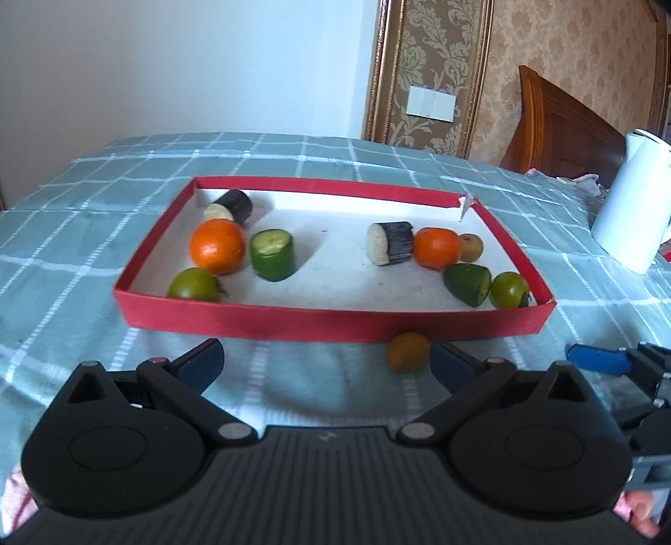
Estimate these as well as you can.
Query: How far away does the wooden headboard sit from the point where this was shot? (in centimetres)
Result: 95.3 cm
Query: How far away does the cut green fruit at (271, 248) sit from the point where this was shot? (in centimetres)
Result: 21.6 cm
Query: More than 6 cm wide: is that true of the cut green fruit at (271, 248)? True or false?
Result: false
